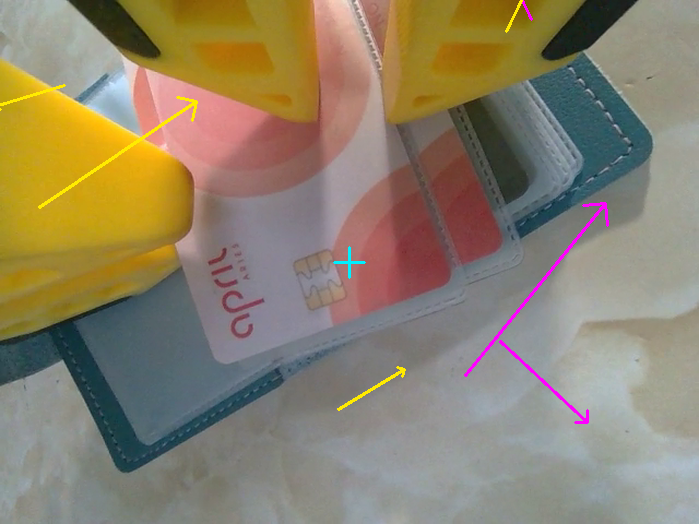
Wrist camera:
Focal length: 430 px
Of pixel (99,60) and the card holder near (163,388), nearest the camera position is the card holder near (163,388).
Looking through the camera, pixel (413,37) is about 6.0 centimeters away.
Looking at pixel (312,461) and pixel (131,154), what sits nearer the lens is pixel (131,154).
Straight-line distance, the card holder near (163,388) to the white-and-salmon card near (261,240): 7.2 centimeters.
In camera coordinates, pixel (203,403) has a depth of 13.0 centimeters.
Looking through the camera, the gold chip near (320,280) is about 9.1 centimeters away.
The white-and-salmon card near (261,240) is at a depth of 9.2 centimeters.
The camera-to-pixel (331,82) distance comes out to 9.2 centimeters.
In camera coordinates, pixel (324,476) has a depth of 12.3 centimeters.
